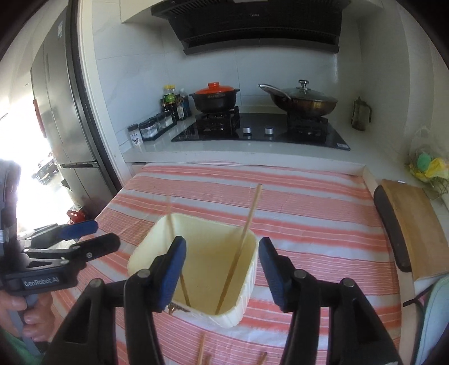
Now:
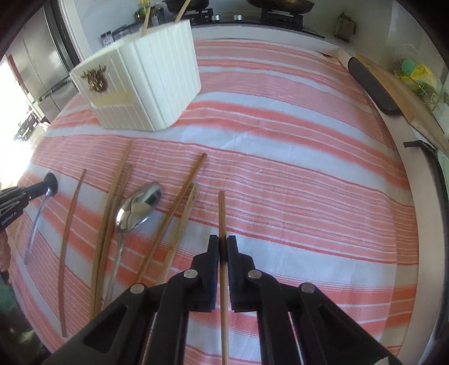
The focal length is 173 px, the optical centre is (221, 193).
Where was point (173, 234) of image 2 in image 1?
out of view
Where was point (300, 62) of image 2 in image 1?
[334, 210]
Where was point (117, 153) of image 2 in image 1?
[191, 339]
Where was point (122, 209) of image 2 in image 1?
out of view
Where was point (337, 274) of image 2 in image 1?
out of view
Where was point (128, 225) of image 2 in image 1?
out of view
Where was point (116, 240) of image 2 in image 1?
out of view
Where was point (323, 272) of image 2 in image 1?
out of view
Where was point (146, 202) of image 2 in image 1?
out of view
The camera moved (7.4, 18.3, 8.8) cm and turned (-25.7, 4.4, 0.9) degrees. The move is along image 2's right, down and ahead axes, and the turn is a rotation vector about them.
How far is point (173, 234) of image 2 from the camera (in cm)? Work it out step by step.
Same point in image 1: out of view, so can't triangulate
Depth by eye ≈ 14.5 cm
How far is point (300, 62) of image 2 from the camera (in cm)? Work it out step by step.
Same point in image 1: (334, 210)
Lens distortion: too large to triangulate
Depth by eye ≈ 29.3 cm
